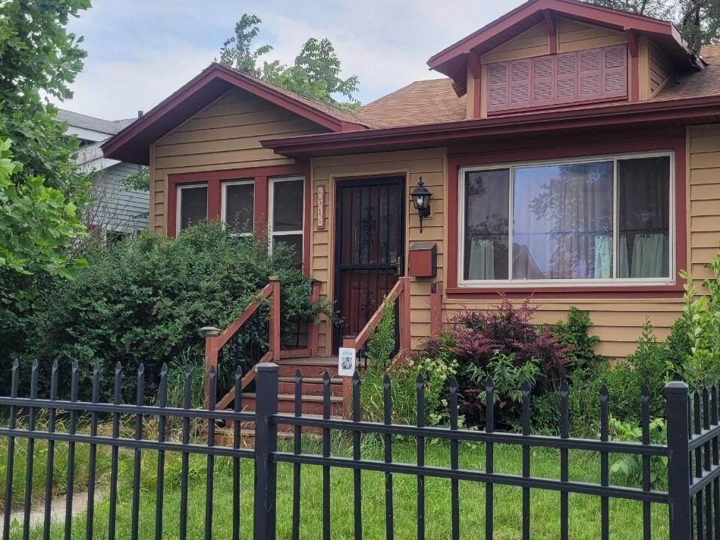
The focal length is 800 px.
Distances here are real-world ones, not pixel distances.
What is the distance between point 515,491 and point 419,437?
3.47 m

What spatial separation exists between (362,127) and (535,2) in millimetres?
2742

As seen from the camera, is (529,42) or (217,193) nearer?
(529,42)

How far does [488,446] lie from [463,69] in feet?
29.5

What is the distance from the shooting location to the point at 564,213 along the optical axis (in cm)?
934

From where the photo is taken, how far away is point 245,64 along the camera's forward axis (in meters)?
29.4

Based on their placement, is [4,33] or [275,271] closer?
[4,33]

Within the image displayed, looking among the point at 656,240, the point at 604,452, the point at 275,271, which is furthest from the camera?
the point at 275,271

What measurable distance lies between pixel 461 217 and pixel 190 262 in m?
3.34

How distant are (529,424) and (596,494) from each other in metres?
0.27

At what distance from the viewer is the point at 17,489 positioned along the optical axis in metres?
6.06

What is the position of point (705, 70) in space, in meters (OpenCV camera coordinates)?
(4.75, -2.75, 10.64)

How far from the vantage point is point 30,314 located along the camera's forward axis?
10.1 m

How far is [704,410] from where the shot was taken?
86.9 inches

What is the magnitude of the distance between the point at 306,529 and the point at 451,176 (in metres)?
5.90

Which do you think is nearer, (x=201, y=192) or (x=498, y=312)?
(x=498, y=312)

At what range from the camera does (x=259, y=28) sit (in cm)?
2953

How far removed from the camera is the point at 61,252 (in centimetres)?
984

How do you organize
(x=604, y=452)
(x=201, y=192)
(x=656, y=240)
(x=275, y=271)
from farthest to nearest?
(x=201, y=192) → (x=275, y=271) → (x=656, y=240) → (x=604, y=452)

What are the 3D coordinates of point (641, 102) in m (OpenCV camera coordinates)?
(3.05, -1.81, 8.43)

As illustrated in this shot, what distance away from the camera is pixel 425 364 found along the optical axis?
26.9 feet

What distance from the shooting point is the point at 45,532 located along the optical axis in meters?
3.18

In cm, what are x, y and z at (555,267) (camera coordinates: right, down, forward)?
(235, -3, 939)
